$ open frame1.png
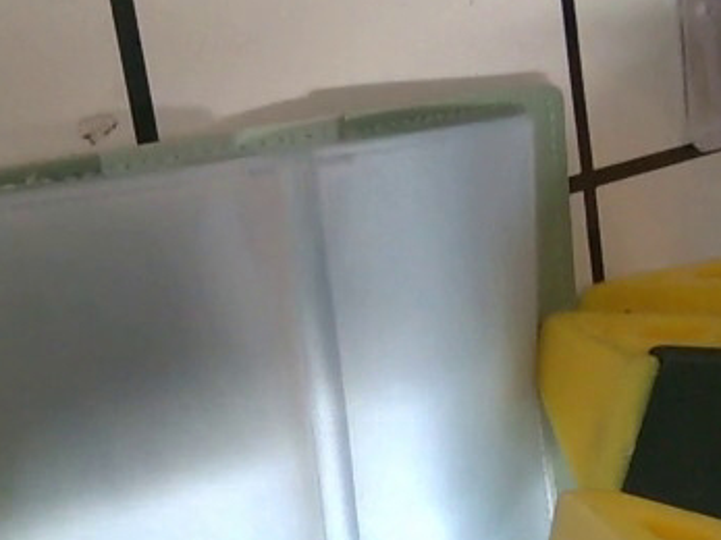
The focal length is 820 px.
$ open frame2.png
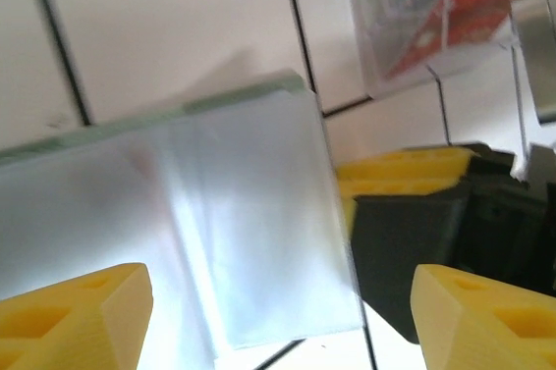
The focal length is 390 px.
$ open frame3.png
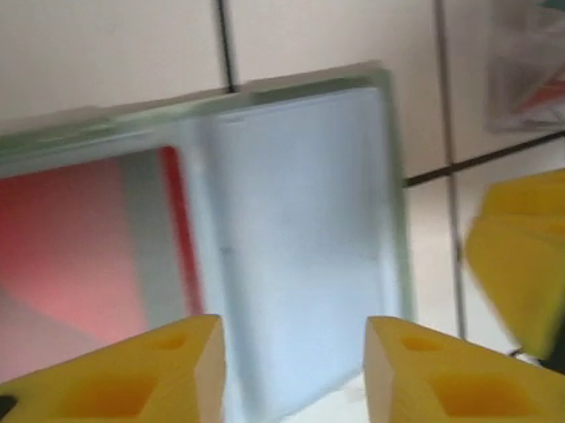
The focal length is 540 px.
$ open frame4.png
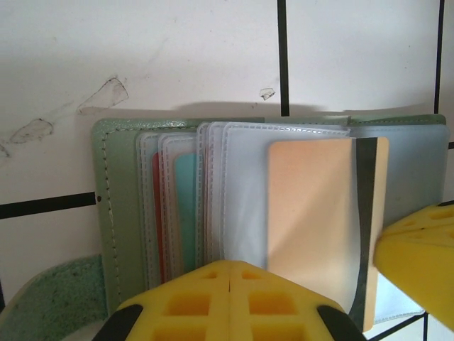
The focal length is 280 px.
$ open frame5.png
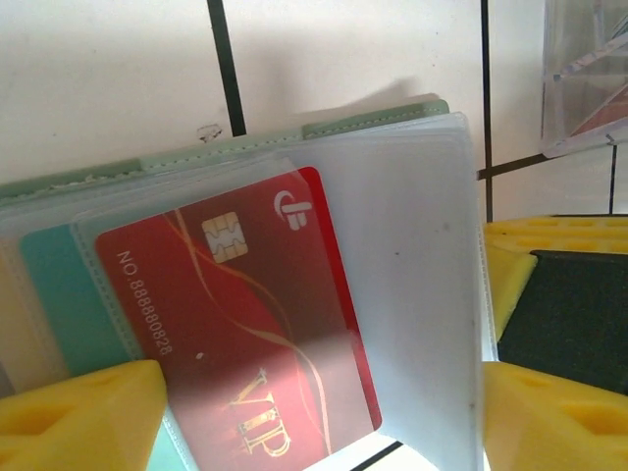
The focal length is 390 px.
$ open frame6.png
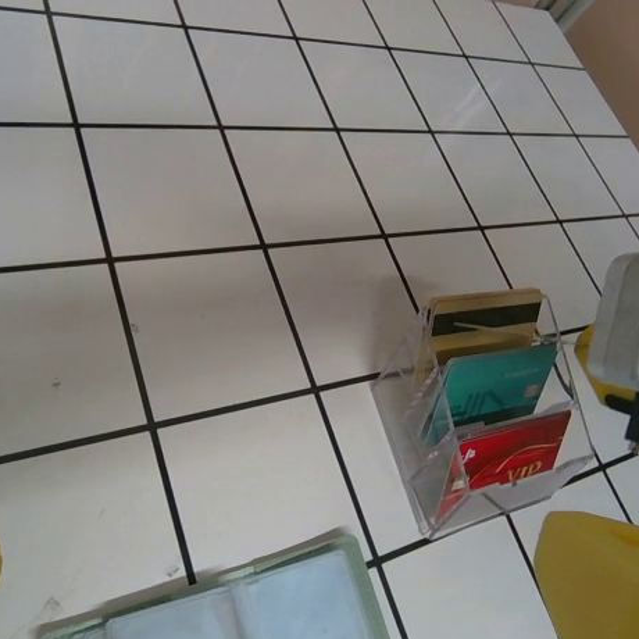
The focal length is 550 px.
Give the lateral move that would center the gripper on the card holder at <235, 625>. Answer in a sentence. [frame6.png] My estimate is 0.5 in to the left.
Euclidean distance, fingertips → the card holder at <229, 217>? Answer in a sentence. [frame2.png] Distance is 2.5 in.
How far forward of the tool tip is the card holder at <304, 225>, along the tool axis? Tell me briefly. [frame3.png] Approx. 3.0 in.
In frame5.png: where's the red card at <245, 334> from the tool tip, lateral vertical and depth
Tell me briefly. 0.7 in to the left, 0.3 in up and 0.2 in forward.
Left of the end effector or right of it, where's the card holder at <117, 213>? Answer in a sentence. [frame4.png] I'd say left.
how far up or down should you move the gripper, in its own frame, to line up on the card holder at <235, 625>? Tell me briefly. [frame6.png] Estimate: 6.3 in down.
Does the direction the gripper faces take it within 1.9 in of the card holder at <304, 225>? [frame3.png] Yep.
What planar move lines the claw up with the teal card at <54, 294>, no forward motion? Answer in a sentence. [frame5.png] Jog 2.2 in to the left and 1.0 in up.
